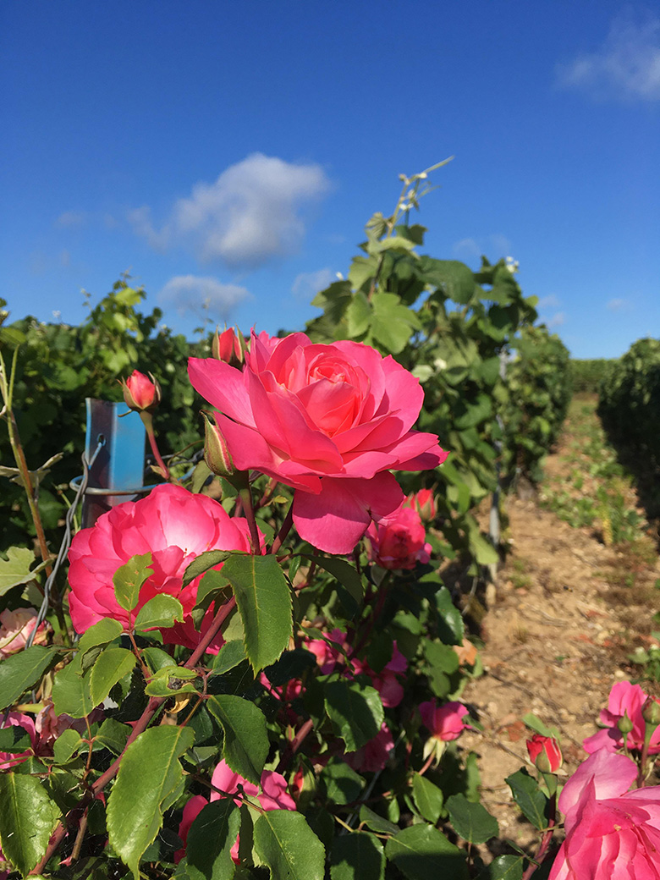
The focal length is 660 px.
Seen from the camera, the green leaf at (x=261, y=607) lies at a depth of 25 centimeters.
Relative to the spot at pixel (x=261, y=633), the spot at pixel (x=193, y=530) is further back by 8 centimeters.
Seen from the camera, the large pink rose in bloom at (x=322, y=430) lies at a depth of 27 centimeters.
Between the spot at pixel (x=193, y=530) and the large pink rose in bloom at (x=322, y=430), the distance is 10 centimeters.
